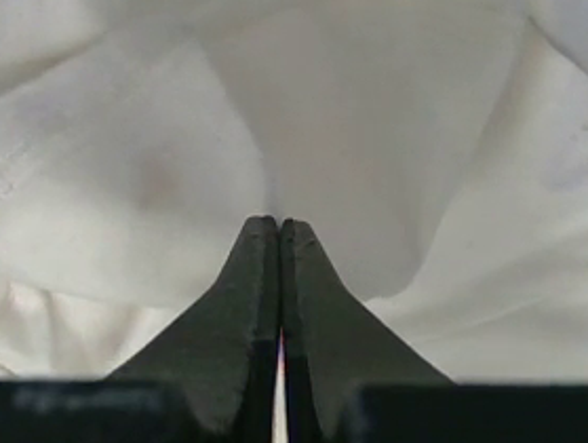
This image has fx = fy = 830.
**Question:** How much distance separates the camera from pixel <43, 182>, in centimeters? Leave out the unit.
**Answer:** 21.5

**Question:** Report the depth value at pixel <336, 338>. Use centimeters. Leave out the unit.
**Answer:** 9.3

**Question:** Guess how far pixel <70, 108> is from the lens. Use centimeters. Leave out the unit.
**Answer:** 21.6

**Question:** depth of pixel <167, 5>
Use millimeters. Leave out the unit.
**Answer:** 215

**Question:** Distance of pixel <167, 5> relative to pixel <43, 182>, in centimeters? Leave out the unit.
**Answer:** 5.7

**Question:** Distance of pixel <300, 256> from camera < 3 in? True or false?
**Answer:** False

